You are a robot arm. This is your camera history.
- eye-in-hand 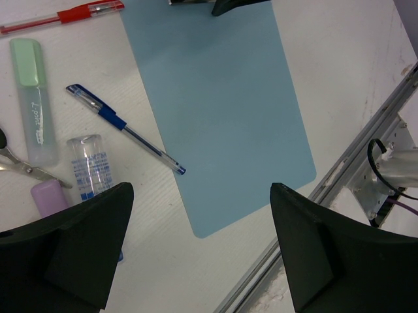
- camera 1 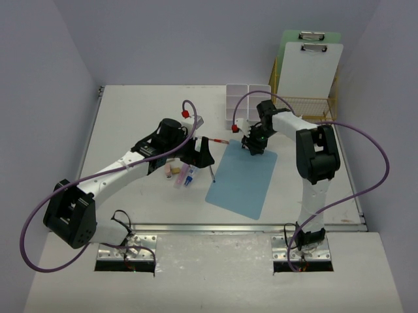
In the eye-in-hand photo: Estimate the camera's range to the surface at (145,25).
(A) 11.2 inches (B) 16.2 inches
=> A
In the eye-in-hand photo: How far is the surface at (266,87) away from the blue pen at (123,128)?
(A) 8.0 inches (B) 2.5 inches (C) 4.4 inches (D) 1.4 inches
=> A
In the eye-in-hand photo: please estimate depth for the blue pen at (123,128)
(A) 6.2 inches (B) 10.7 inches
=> B
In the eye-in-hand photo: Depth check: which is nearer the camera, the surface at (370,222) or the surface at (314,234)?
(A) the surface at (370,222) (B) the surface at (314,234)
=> B
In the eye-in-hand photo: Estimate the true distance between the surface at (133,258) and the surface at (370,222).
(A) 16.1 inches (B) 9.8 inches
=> A
